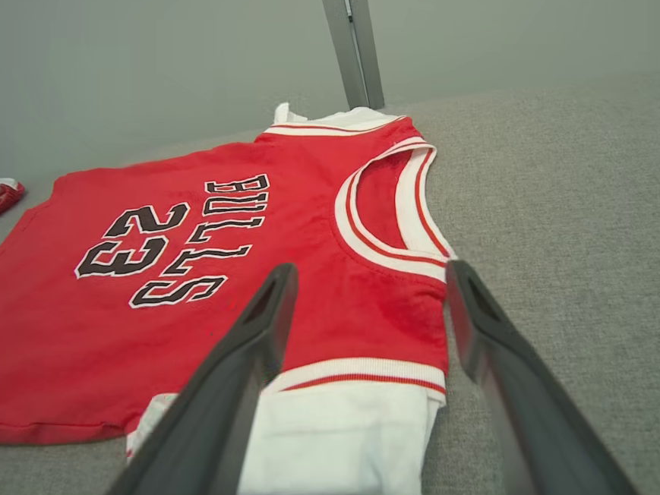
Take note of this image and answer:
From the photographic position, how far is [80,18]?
0.645 metres

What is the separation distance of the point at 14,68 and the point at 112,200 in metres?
0.584

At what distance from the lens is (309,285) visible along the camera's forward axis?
22.4cm

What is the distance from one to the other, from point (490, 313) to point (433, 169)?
0.218 metres

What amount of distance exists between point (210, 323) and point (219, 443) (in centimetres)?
16.8

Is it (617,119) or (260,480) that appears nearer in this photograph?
(260,480)

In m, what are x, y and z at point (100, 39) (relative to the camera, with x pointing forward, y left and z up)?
(0.666, 0.402, 0.365)

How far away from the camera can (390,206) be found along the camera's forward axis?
257 mm

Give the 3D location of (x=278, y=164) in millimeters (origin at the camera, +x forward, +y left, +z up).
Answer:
(340, 46, 75)

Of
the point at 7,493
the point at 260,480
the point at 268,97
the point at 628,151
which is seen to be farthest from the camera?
the point at 268,97

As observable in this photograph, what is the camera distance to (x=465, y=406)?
162 millimetres

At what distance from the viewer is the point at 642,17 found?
20.23 inches

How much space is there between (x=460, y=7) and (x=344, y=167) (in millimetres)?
452

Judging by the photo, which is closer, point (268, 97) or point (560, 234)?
point (560, 234)

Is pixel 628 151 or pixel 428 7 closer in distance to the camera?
pixel 628 151

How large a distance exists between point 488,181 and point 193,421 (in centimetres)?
24.8

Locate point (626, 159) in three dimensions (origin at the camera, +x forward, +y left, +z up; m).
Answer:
(0.245, -0.211, 0.063)

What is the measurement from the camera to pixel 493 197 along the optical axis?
0.807 ft

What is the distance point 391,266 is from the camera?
0.210 metres

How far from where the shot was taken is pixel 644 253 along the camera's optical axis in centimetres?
18.8

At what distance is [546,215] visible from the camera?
0.223 m

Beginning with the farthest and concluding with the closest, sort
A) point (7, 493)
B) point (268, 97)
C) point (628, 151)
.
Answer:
1. point (268, 97)
2. point (628, 151)
3. point (7, 493)

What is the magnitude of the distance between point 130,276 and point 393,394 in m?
0.212
